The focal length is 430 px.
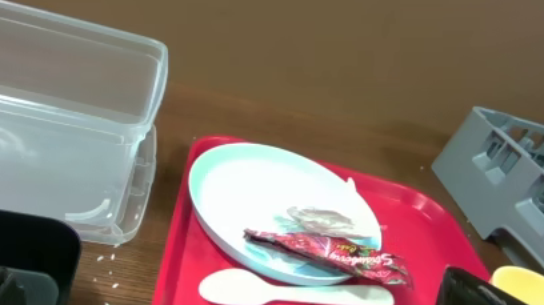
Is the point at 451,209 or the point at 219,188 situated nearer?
the point at 219,188

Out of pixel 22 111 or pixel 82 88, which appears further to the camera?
pixel 82 88

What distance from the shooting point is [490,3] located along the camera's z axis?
0.609 meters

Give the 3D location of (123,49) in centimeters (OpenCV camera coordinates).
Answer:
(-14.5, -10.0, 40.6)

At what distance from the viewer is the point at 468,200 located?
1.807 feet

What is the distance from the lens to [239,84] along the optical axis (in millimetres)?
623

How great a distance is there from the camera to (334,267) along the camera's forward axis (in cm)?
34.8

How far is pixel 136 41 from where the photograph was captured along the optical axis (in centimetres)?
40.4

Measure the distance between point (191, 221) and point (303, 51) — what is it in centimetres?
33.5

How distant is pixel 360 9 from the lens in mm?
590

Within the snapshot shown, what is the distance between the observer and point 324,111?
2.180ft

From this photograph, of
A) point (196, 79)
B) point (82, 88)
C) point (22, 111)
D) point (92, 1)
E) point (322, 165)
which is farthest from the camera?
point (196, 79)

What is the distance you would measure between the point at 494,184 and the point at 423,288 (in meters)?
0.190

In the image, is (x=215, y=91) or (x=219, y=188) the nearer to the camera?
(x=219, y=188)

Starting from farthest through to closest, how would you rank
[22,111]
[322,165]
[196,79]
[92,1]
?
1. [196,79]
2. [92,1]
3. [322,165]
4. [22,111]

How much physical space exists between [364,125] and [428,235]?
0.244 m

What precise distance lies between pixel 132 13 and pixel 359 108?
35.6 cm

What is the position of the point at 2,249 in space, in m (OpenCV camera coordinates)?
(-0.172, 0.062, 0.261)

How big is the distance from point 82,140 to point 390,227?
1.063 ft

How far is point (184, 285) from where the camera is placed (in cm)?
30.8

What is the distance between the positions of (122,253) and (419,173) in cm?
42.9

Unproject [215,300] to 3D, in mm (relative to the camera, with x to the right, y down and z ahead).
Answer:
(-40, 103, 304)

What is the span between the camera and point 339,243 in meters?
0.363
